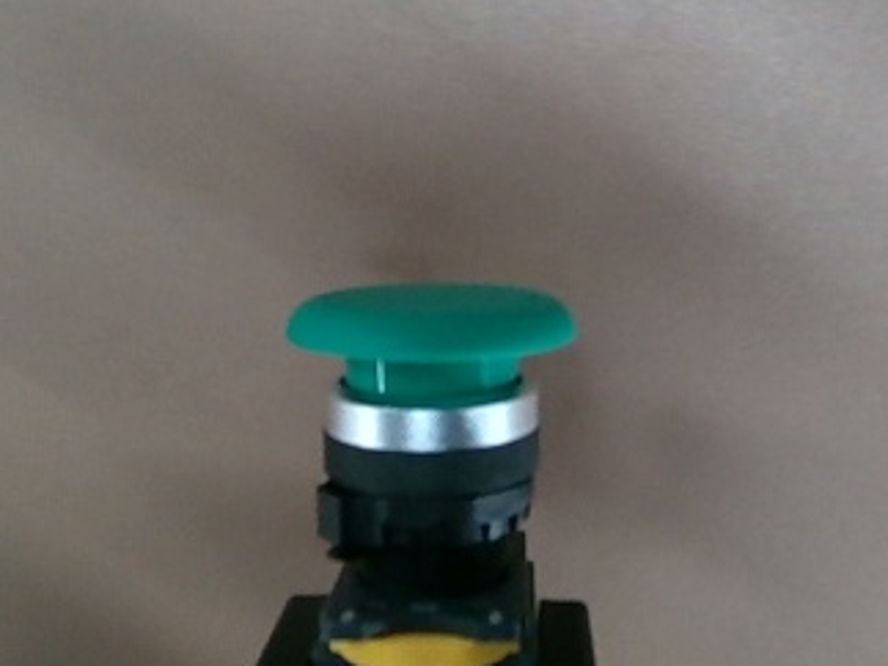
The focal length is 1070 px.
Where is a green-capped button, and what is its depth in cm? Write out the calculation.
Pixel: (424, 345)
Opposite edges: (298, 345), (564, 345)
Size in pixels = 564 - 298 = 266 px
Actual size: about 3.5 cm
Depth = focal length * actual size / size in pixels = 1070 * 3.5 / 266 = 14.1 cm
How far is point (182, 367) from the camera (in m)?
0.23
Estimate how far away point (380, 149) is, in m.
0.21
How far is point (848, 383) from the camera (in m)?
0.22
